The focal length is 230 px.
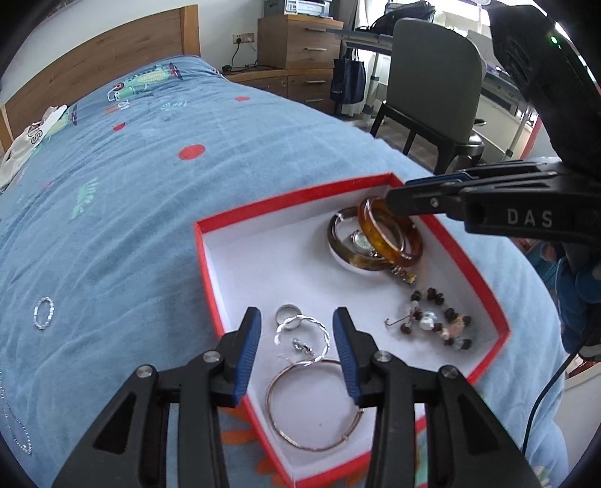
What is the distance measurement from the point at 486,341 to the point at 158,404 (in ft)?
0.791

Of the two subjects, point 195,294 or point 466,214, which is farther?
point 195,294

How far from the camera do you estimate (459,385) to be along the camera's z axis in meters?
0.055

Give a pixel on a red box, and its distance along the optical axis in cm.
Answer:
[293, 196], 19.8 cm

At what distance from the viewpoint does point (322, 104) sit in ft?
4.933

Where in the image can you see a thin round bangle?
(312,405)

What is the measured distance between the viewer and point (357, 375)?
7.1cm

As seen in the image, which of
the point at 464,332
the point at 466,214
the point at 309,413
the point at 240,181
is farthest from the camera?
the point at 240,181

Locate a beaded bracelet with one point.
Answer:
(440, 319)

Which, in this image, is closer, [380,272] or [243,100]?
[380,272]

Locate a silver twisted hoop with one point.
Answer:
[319, 334]

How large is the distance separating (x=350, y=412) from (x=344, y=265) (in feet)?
0.402

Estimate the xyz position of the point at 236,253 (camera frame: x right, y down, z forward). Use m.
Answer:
(-0.054, 0.000, 0.201)

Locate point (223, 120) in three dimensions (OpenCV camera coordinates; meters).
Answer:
(-0.146, -0.261, 0.386)

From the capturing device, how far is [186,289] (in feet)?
0.576

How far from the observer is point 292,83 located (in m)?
1.252

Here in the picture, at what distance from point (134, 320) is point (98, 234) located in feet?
0.454

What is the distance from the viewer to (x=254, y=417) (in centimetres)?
10.2

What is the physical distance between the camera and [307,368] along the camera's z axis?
14.9 cm

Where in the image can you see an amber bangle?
[391, 240]

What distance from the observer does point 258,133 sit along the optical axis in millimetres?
341

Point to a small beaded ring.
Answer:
(42,312)

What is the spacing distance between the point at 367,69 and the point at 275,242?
1737 millimetres
